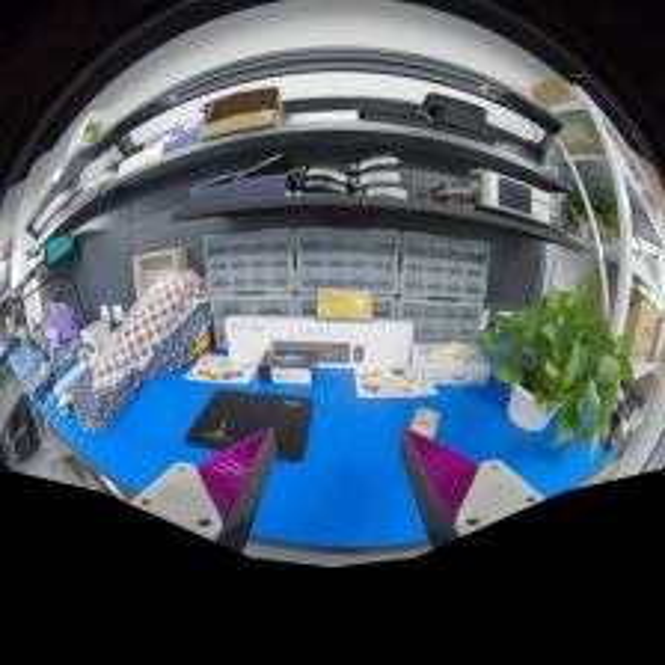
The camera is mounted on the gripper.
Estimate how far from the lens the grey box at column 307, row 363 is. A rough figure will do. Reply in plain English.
The scene depth at the grey box at column 307, row 363 is 26 inches.
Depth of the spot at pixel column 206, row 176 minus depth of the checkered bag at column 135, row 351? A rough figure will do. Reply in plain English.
The front-to-back separation from the checkered bag at column 135, row 351 back to the spot at pixel column 206, row 176 is 6 inches.
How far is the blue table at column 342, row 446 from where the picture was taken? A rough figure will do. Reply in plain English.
Looking through the camera, the blue table at column 342, row 446 is about 19 inches away.
